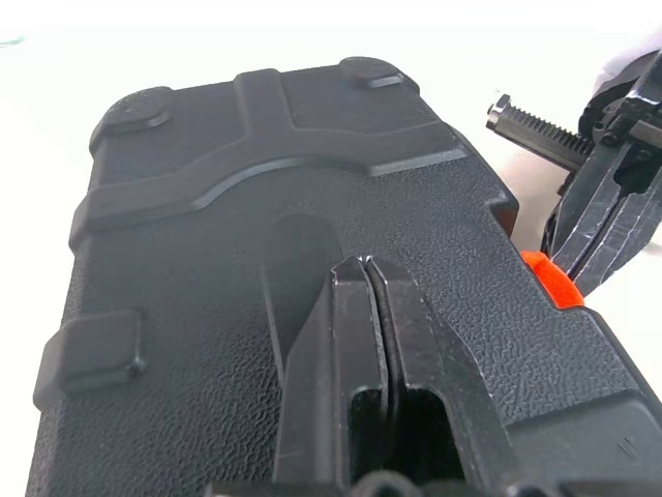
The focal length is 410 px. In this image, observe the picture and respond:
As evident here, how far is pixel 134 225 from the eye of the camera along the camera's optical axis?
0.437 ft

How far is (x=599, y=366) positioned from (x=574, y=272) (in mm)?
37

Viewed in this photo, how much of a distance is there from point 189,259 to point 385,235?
0.059 m

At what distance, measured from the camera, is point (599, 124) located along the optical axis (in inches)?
5.87

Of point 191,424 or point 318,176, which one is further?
point 318,176

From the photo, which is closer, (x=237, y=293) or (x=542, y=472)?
(x=542, y=472)

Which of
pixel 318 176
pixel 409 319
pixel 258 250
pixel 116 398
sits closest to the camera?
pixel 409 319

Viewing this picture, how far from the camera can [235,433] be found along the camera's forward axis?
0.287 ft

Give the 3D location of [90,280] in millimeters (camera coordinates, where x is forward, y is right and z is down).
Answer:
(119, -70, 9)

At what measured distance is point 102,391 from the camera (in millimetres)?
96

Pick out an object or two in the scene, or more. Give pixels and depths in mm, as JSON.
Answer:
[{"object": "textured lid", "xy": [207, 207], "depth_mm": 137}]

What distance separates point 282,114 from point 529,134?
103 millimetres

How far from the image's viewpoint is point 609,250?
4.88 inches

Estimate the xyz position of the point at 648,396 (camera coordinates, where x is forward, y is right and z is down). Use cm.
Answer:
(9.0, 7.1, 3.3)

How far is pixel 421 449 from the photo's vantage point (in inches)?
2.39

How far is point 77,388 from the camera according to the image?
3.77 inches

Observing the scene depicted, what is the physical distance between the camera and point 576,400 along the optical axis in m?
0.090

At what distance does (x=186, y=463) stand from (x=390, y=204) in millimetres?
91
